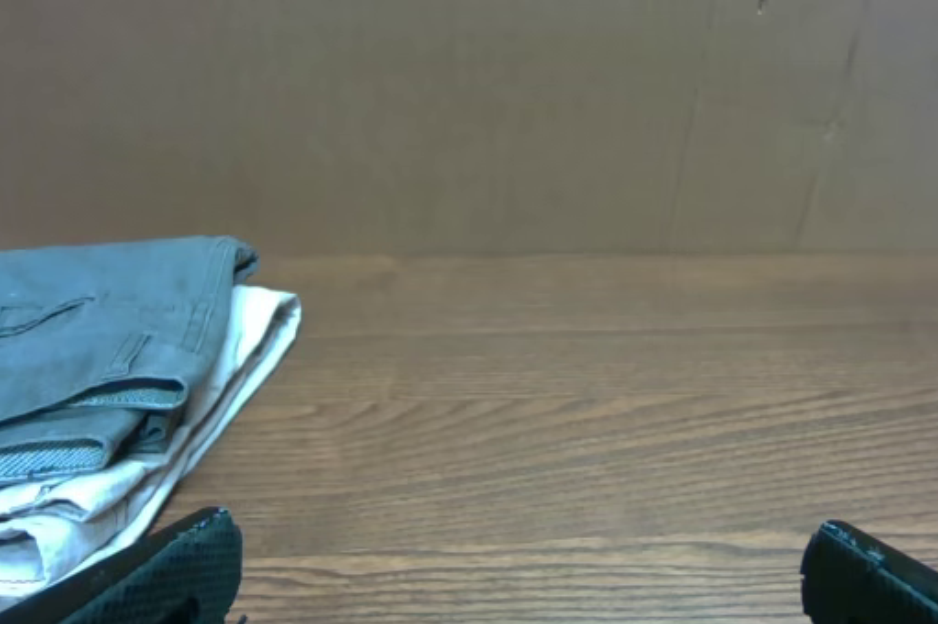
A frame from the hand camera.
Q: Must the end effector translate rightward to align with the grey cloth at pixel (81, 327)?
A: no
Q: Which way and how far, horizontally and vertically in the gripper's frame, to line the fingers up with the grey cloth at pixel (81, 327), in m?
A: left 0.243 meters; down 0.067 meters
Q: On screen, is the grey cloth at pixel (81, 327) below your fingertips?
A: no
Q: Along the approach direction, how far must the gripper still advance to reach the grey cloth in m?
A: 0.219 meters
